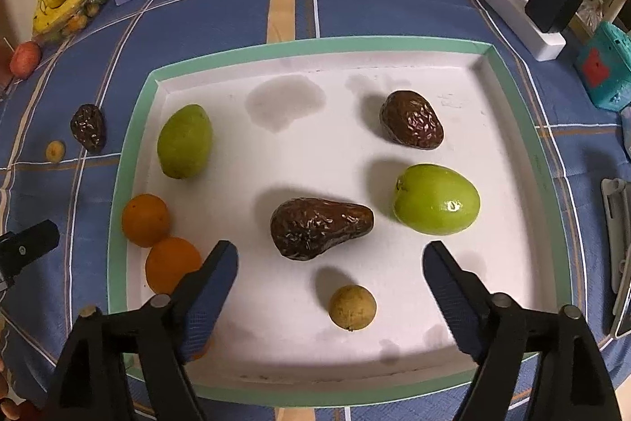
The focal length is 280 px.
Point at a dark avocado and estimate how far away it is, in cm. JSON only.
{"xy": [321, 228], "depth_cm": 13.9}
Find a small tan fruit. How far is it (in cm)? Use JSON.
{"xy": [352, 306], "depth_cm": 12.7}
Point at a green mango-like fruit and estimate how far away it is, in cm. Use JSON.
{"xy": [184, 141], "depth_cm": 15.5}
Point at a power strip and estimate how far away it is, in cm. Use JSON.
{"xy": [525, 19], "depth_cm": 21.6}
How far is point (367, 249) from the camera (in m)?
0.161
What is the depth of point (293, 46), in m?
0.193
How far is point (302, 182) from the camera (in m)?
0.179
